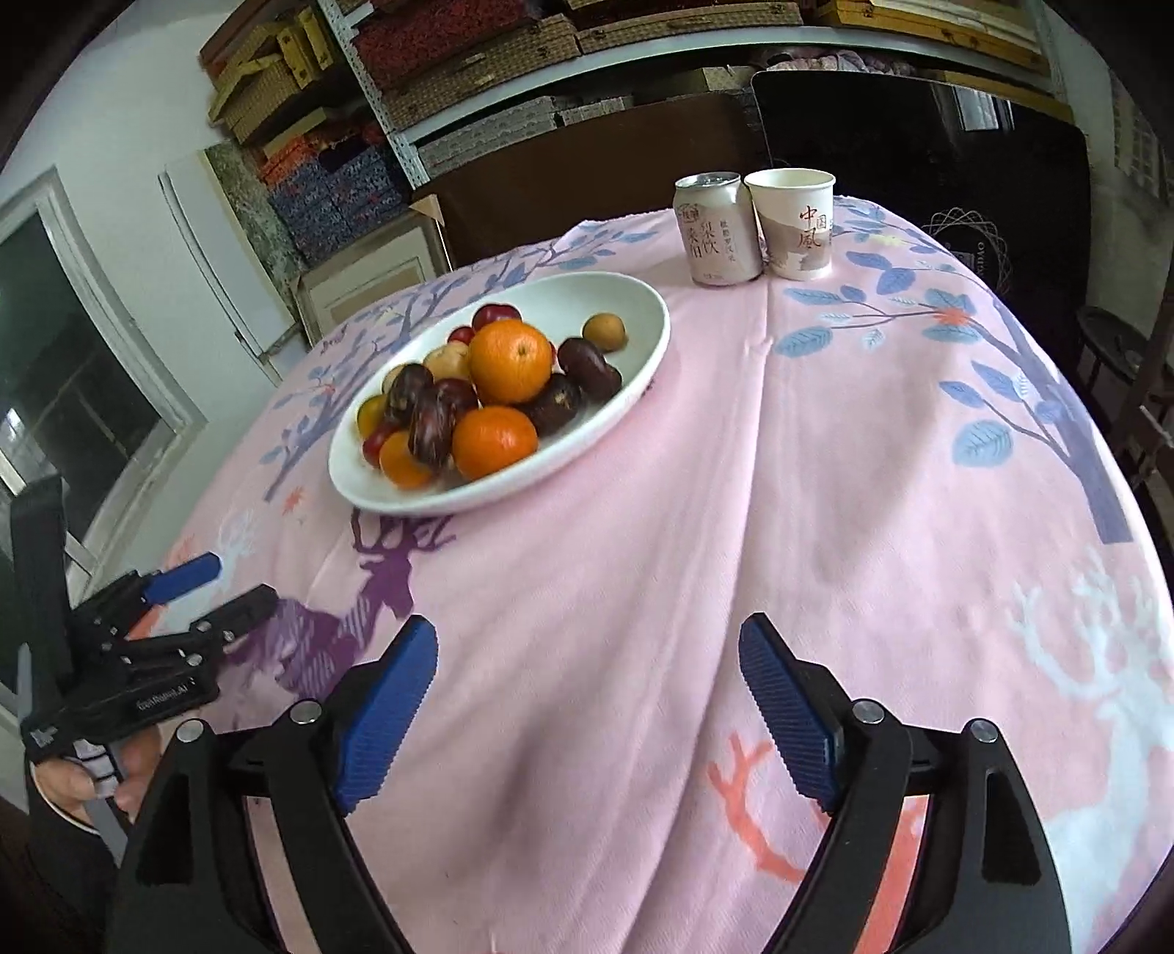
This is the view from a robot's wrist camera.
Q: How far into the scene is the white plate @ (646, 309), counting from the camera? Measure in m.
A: approx. 0.287 metres
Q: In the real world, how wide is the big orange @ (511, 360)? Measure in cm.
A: approx. 4.6 centimetres
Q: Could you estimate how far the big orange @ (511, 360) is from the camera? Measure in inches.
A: approx. 8.9 inches
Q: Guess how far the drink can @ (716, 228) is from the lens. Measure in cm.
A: approx. 29.1 centimetres
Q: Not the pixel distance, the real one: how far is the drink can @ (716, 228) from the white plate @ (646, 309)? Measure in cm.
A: approx. 9.7 centimetres
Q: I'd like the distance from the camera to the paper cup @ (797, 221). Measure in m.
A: approx. 0.261 metres
